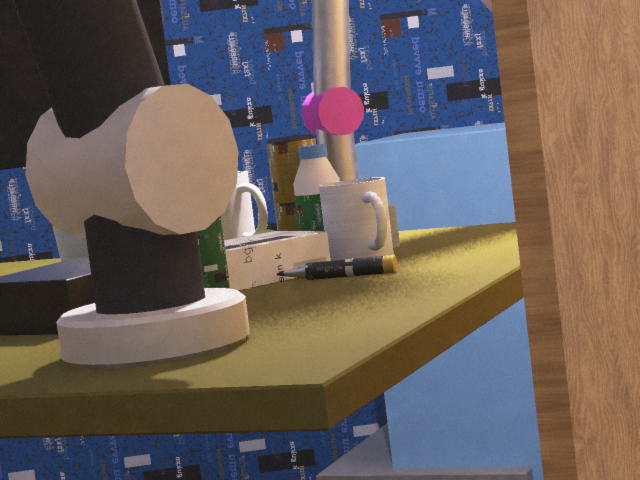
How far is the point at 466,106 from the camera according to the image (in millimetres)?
4009

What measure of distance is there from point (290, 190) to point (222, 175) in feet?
1.593

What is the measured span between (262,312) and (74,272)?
0.179m

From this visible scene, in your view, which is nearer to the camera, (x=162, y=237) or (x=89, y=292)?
(x=162, y=237)

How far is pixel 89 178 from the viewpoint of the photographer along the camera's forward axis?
3.478 feet

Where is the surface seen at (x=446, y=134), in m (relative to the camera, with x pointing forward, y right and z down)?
(3.083, 0.264, -0.220)

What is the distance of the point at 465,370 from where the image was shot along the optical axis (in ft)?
10.291

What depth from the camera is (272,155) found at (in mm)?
1585

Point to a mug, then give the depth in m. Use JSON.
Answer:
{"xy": [356, 218], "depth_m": 1.476}

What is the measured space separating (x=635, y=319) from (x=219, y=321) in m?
0.296

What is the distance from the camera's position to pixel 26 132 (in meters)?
1.507

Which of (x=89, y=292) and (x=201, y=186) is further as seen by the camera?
(x=89, y=292)

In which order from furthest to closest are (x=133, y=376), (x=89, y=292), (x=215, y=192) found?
(x=89, y=292)
(x=215, y=192)
(x=133, y=376)

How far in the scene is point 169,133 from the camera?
1059mm

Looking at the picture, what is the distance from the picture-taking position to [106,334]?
105.4cm

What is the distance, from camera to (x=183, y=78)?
3.954 m

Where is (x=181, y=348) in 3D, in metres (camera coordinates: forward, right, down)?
(1.056, -0.099, 0.078)

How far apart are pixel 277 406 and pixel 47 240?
312.8cm
